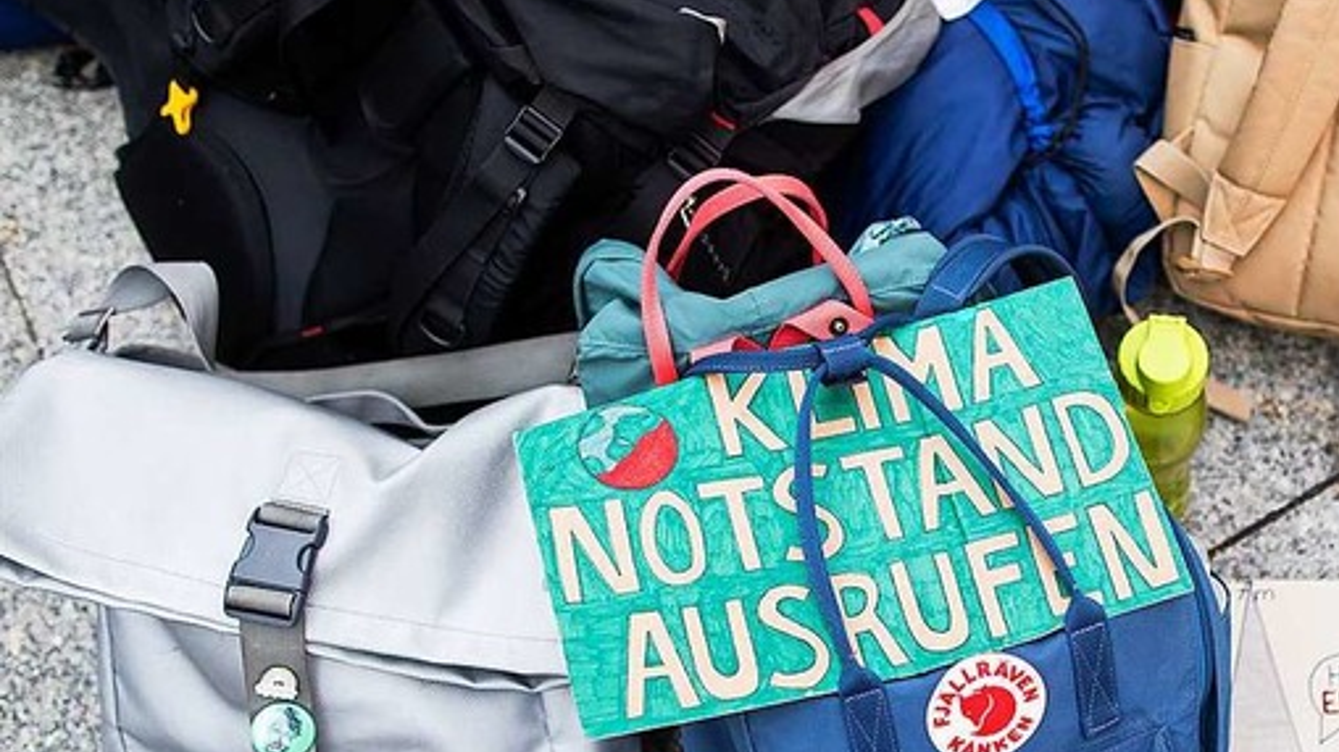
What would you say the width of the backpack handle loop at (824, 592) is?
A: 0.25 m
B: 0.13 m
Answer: B: 0.13 m
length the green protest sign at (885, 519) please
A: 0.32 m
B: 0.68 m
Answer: A: 0.32 m
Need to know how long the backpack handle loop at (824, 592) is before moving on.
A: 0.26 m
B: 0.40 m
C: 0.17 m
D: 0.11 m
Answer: A: 0.26 m
